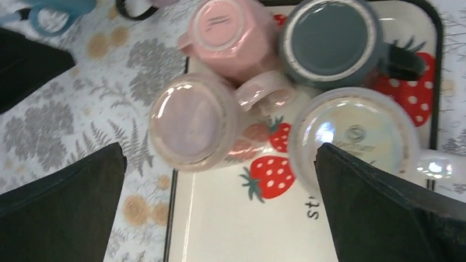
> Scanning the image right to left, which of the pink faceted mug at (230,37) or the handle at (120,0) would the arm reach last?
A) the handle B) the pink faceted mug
A
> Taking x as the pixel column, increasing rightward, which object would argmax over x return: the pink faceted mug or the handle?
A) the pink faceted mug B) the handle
A
